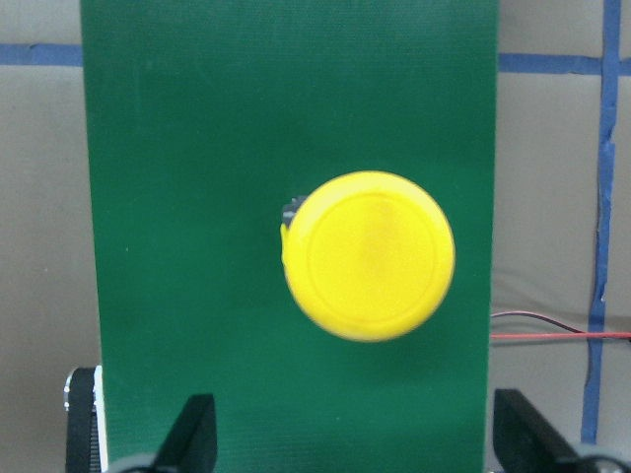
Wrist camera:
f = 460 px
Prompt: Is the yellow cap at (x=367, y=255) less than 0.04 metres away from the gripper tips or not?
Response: No.

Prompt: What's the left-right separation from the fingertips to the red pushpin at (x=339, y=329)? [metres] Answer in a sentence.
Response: I'd need a view that shows the red pushpin, and this one doesn't.

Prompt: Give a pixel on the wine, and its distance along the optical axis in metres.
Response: This photo doesn't show any wine.

